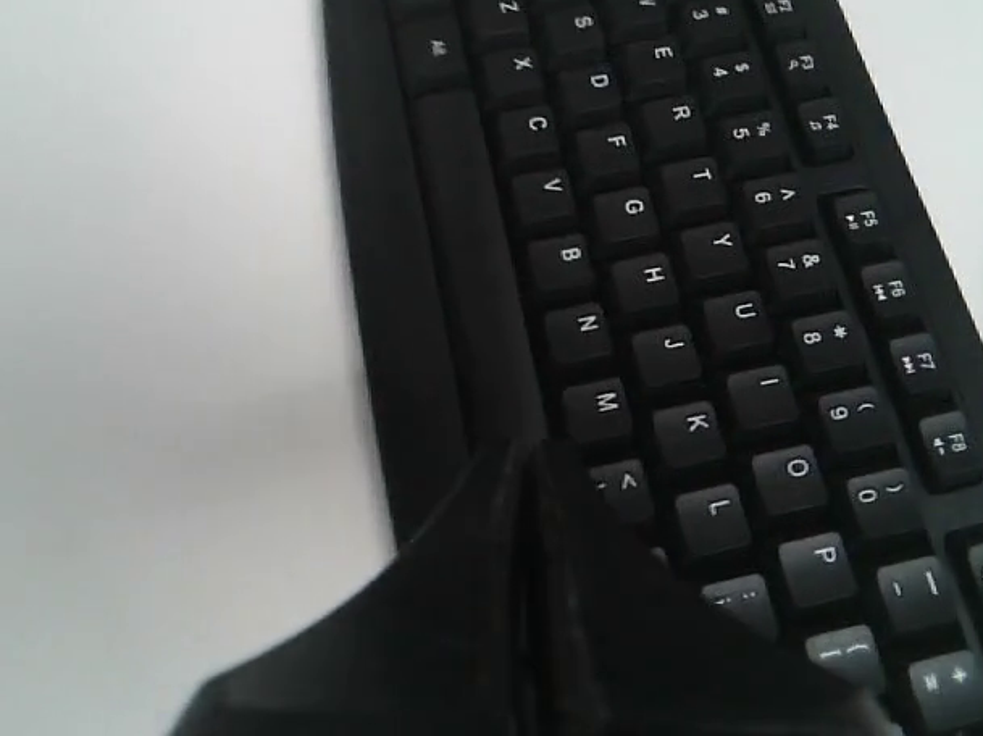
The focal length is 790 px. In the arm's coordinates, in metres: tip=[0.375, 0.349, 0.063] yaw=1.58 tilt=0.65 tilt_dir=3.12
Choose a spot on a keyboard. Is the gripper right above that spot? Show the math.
Keyboard: pixel (643, 242)
Where the gripper would land: (510, 545)
Gap right in the image ≈ 0.033 m
Gap up in the image ≈ 0.074 m
Image right, in the arm's axes = (cos(yaw), sin(yaw)) = (cos(1.58), sin(1.58)) = (-0.009, 1.000)
Image up, in the arm's axes = (-sin(yaw), cos(yaw)) = (-1.000, -0.009)
Move = gap right · image right + gap up · image up = 0.033 · (-0.009, 1.000) + 0.074 · (-1.000, -0.009) = (-0.074, 0.032) m
Target = tip + move = (0.375, 0.349) + (-0.074, 0.032) = (0.301, 0.381) m
Length of the move = √((-0.074)² + 0.032²) = 0.081 m
Lined up (within 0.02 m)? 0.081 ≥ 0.02, so no
